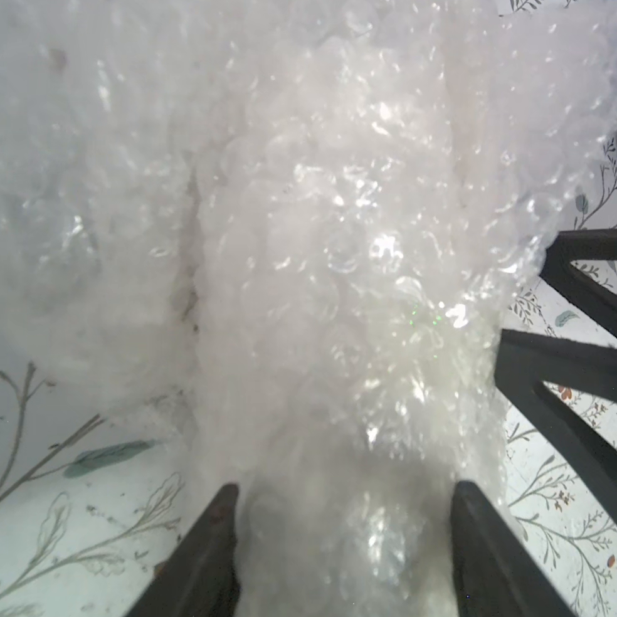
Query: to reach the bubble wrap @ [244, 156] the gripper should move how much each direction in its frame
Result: 2.6 cm to the left, 6.7 cm up and 2.9 cm forward, relative to the hand.
